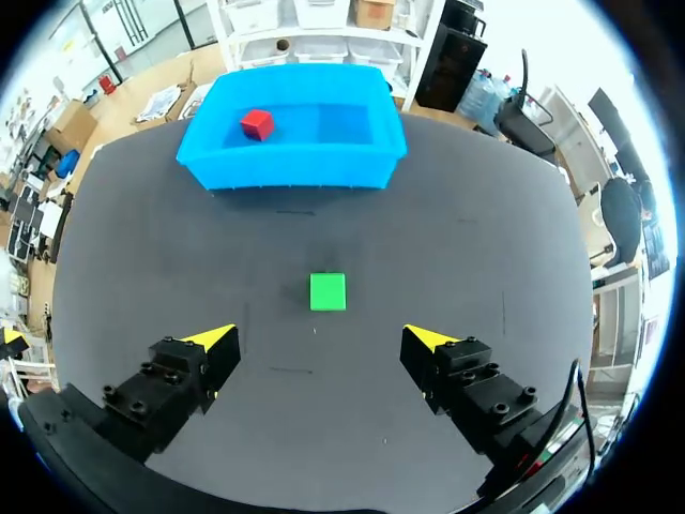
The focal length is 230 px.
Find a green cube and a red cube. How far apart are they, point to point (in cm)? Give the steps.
Green cube: at (329, 292), depth ≈ 18.4 cm
Red cube: at (255, 122), depth ≈ 23.4 cm
Offset in the image plane ≈ 21.1 cm
Depth offset = 23.4 − 18.4 = 5.0 cm
Total distance = √(offset in the image plane² + depth offset²) = √(21.1² + 5.0²) = 21.7 cm
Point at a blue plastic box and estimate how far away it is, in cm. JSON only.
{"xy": [291, 163], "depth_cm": 20.2}
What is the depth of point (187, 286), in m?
0.207
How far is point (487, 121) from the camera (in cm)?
122.6
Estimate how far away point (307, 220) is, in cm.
23.3
